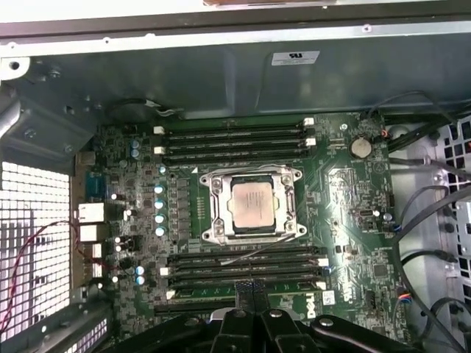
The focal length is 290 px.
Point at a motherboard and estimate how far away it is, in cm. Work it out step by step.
Location: (280, 200)
Opposite edges: (112, 231), (394, 224)
Span in the image = √((394 - 112)² + (231 - 224)²) = 282 px
Actual span ≈ 28.0 cm
Depth = focal length · actual span / span in the image = 290 · 28.0 / 282 = 28.8 cm
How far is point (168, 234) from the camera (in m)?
0.288
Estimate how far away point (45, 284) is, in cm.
21.5
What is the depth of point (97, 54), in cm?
15.7
